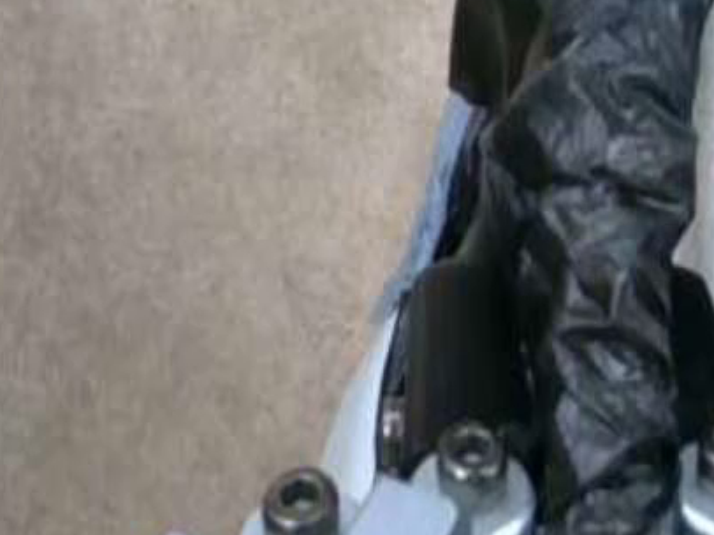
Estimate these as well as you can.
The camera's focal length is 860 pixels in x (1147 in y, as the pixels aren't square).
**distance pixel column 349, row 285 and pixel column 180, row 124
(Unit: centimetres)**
13.1 centimetres.

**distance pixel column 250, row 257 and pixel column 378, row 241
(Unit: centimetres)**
8.8 centimetres.

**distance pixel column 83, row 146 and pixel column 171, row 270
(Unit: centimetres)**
7.7 centimetres.

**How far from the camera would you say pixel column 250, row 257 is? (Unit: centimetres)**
54.1 centimetres.

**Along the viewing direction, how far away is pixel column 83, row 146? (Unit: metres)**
0.534 metres.

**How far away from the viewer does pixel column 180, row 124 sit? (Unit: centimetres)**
56.1 centimetres.

